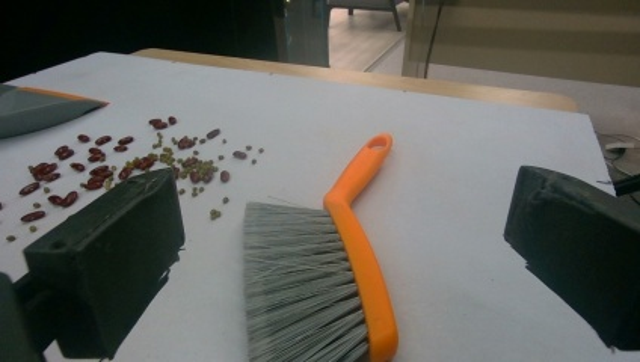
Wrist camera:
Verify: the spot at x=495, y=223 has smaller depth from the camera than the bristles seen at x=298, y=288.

Nope

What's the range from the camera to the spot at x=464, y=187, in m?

0.266 m

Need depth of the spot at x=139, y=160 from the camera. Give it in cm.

31.9 cm

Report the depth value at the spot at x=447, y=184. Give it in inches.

10.6 in

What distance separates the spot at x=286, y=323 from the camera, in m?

0.175 m

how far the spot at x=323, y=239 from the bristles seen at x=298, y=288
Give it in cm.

4.0 cm

